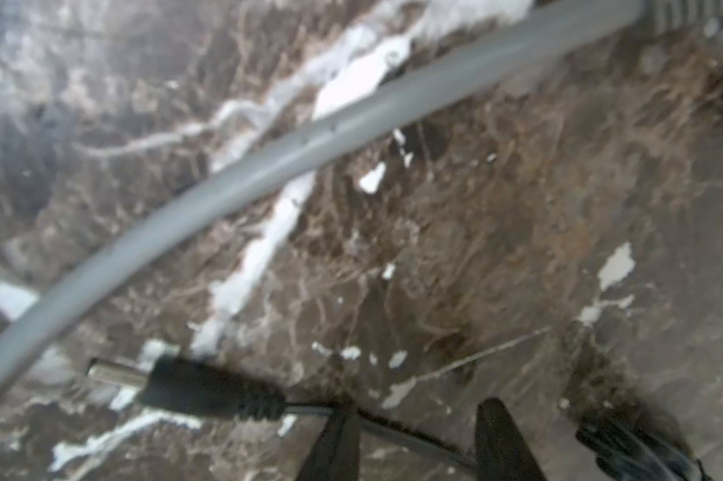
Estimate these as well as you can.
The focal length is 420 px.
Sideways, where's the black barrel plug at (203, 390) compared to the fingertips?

left 4.2 cm

